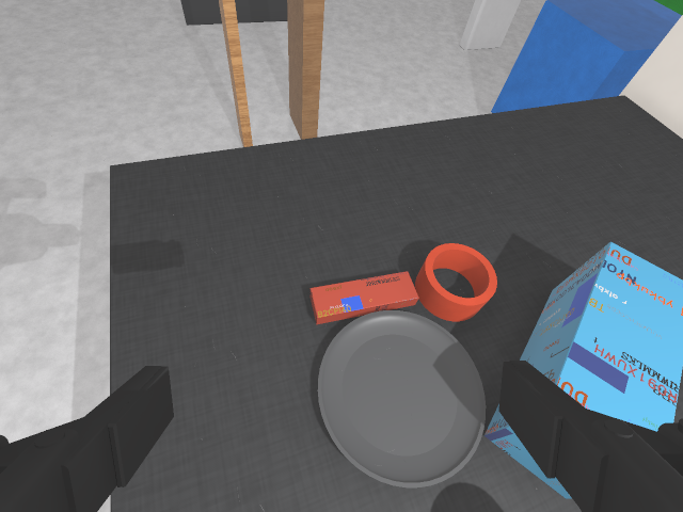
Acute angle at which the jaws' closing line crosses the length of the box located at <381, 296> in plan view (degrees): 14°
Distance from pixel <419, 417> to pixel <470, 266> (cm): 22 cm
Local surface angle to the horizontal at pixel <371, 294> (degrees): 0°
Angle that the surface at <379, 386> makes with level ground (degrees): 0°
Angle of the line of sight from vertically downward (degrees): 35°
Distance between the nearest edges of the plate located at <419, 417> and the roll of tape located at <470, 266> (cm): 2 cm
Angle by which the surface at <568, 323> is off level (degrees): 90°
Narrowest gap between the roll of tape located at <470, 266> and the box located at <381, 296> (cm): 1 cm
